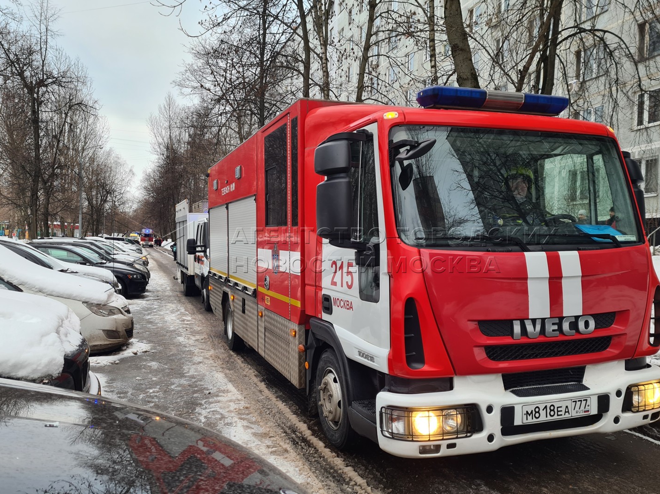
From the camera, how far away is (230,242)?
26.1 feet

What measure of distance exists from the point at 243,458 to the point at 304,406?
3353 mm

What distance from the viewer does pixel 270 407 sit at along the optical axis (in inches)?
207

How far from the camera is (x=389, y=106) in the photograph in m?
3.81

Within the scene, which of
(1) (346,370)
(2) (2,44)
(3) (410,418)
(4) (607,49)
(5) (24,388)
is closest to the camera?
(5) (24,388)

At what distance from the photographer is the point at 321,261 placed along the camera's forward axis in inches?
172

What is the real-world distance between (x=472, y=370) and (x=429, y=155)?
1382 mm

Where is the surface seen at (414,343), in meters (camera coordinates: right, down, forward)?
(0.51, 0.58, 3.09)

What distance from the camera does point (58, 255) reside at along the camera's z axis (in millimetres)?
13630

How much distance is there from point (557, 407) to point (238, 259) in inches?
203

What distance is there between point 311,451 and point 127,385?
310 centimetres

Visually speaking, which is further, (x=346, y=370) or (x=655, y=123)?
(x=655, y=123)

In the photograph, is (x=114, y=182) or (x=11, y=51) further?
(x=114, y=182)

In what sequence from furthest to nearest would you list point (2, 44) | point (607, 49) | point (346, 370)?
1. point (2, 44)
2. point (607, 49)
3. point (346, 370)

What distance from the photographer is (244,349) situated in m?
8.06

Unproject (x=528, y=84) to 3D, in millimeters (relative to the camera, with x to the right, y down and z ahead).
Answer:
(4887, -4007, 12704)

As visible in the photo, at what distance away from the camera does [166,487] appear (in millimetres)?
1677

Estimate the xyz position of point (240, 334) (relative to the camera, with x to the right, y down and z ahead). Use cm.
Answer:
(-128, 126, 738)

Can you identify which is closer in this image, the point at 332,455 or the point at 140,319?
the point at 332,455

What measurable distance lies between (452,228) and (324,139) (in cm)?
159

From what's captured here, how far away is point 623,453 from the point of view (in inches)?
160

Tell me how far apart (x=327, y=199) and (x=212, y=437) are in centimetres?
173

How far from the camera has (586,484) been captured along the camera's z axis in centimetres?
351
